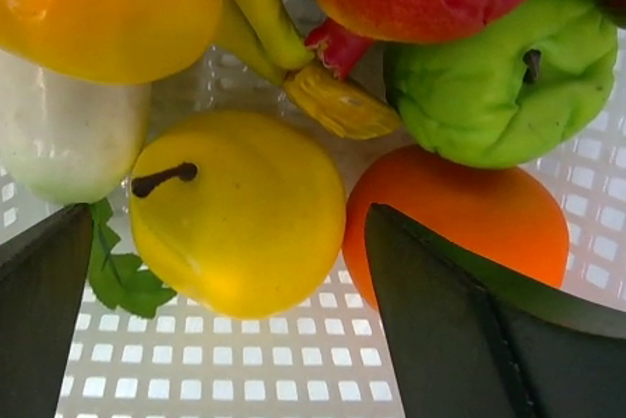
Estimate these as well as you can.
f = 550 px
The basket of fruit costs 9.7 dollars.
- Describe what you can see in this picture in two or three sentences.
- Several colourful pieces of what look like fruit and vegetables, in yellow, orange, green, red and white, sit in a white basket with a grid of holes. Two dark gripper fingers reach in from the bottom of the view, on either side of a round yellow fruit with a dark stem.
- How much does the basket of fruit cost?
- The basket of fruit costs 9.7 dollars.
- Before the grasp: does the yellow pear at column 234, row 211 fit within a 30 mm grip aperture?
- no
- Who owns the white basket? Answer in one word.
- Unknown
